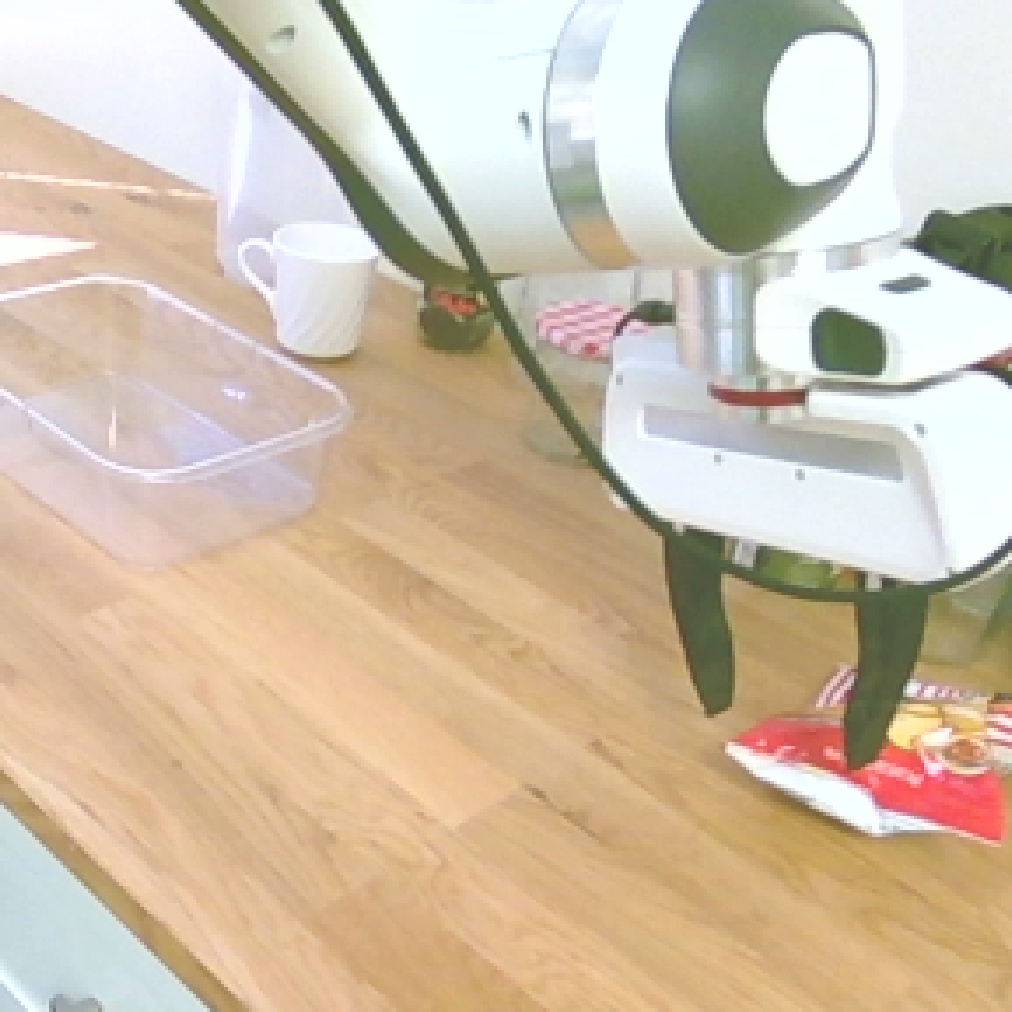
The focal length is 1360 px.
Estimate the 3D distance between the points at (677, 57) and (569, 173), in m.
0.048
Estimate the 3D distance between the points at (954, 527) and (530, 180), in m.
0.197
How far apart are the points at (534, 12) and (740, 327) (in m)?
0.142
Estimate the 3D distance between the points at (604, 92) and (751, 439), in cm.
18.9
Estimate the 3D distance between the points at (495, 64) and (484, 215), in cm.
4.8
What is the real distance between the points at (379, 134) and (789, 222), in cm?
14.3
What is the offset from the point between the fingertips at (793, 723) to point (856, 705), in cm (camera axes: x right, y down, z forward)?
0.8, -0.9, -5.2
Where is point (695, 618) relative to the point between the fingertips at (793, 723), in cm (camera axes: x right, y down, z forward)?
-4.0, -4.9, 1.8
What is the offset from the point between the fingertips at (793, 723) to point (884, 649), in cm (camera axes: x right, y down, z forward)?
1.1, -3.2, -7.3
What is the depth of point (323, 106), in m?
0.463
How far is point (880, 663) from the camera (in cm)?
55.2
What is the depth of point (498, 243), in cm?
48.6
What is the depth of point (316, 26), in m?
0.437
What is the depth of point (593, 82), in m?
0.427
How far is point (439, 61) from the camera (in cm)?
47.3
